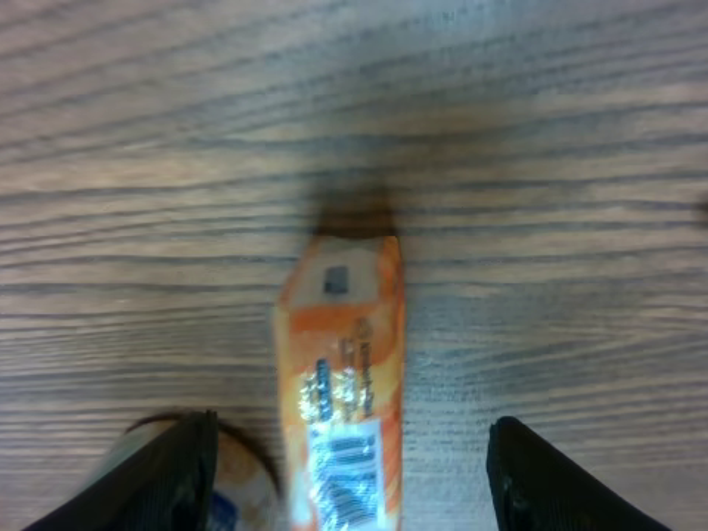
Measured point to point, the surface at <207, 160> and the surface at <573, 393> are 13 centimetres apart.
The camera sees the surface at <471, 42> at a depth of 12 centimetres.
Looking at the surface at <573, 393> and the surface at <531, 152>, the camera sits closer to the surface at <531, 152>.
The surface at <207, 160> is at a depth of 14 centimetres.
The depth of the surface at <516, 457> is 8 centimetres.
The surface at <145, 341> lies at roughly 16 centimetres from the camera.
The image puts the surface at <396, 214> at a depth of 14 centimetres.
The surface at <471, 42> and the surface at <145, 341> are 14 centimetres apart.
